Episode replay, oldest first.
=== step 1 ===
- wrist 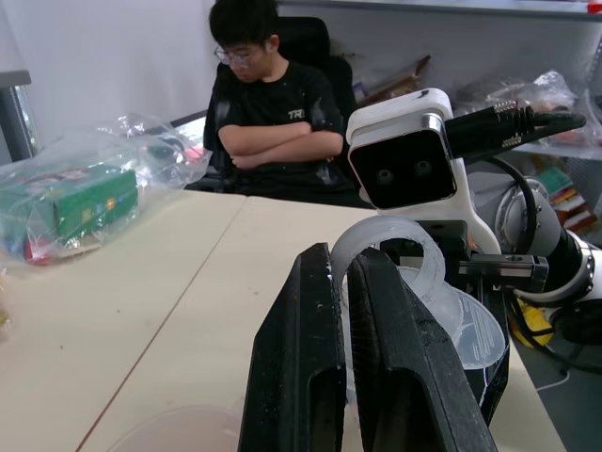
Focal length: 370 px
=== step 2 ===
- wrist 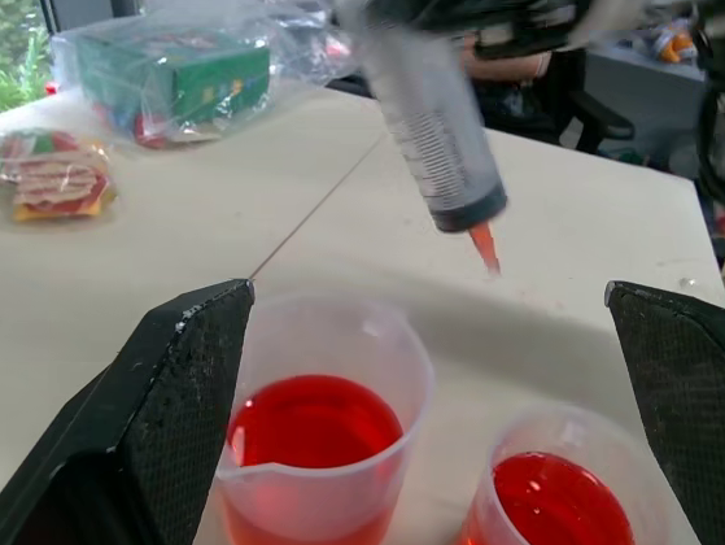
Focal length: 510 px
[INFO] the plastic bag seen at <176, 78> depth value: 19.5 inches
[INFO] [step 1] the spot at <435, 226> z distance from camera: 7.1 inches
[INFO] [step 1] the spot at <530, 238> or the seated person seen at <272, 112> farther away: the seated person seen at <272, 112>
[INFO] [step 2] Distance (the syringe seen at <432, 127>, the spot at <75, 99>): 20.3 inches
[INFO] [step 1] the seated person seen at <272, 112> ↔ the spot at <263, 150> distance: 4.5 inches
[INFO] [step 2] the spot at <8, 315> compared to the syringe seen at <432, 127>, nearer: the syringe seen at <432, 127>
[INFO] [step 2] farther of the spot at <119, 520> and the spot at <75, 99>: the spot at <75, 99>
